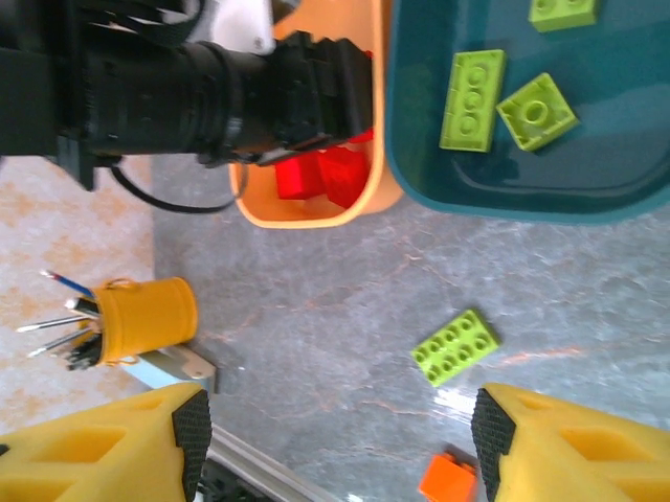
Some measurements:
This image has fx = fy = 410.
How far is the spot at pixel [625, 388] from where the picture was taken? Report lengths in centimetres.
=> 23.8 cm
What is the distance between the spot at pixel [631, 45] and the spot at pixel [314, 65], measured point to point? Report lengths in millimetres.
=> 176 mm
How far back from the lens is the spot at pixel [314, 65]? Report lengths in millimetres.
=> 223 mm
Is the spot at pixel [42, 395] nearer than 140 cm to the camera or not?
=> yes
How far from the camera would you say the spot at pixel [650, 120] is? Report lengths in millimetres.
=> 221 mm
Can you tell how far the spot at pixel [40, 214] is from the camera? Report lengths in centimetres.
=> 56.5 cm
